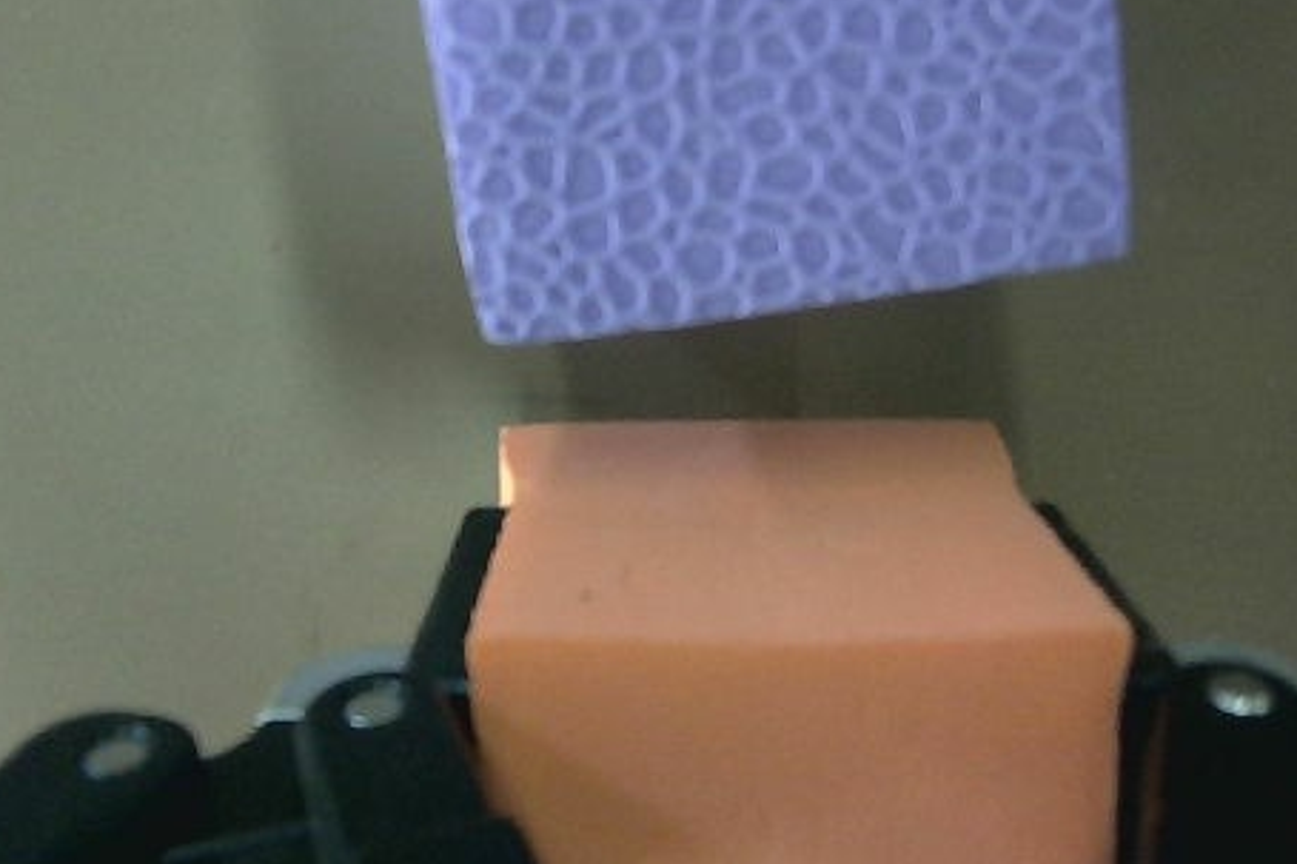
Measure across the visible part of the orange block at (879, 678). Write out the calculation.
Real size ≈ 5.5 cm
Opposite edges: (471, 678), (1121, 678)
Size in pixels = 1121 - 471 = 650 px
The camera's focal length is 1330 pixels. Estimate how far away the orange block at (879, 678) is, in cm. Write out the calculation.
Depth = focal length · real size / size in pixels = 1330 · 5.5 / 650 = 11.3 cm
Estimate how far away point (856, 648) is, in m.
0.112
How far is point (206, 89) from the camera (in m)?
0.176
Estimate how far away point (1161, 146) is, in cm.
17.9
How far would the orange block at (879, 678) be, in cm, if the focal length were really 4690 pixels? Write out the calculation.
Depth = focal length · real size / size in pixels = 4690 · 5.5 / 650 = 39.7 cm
